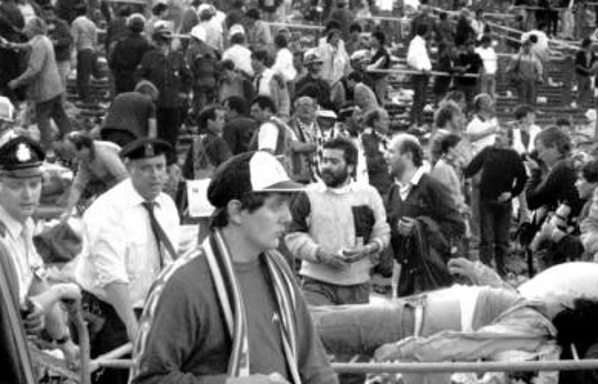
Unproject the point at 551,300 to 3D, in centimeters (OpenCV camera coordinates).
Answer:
(142, 61, 686)

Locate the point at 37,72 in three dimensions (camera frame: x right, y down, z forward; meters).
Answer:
(-3.29, -1.50, 15.34)

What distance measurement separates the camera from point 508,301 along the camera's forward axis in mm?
6868

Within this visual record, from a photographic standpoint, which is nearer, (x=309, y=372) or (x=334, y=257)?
(x=309, y=372)

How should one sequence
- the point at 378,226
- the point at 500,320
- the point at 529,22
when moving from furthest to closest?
the point at 529,22, the point at 378,226, the point at 500,320

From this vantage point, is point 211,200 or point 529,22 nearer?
point 211,200

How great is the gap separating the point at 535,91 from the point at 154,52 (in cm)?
1031

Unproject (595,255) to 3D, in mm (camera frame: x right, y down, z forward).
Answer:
(2200, 473, 8996)

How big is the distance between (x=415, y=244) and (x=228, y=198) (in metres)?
4.66

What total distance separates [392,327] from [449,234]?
213 centimetres

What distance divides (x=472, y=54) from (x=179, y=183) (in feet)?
34.5

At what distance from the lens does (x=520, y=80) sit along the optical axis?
22.6 meters

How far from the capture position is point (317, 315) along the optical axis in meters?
6.82

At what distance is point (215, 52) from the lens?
16.8 metres

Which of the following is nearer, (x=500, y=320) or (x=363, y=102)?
(x=500, y=320)

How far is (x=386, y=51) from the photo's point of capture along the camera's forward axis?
1916 cm

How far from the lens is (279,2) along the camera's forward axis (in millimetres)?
25686

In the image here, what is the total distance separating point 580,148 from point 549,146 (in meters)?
7.24

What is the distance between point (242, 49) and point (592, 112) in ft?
27.7

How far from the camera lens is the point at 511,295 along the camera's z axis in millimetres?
6918

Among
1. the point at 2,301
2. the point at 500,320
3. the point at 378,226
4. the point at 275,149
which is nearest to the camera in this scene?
the point at 2,301

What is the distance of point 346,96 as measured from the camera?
55.8 ft

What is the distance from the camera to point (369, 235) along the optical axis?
7.90 m
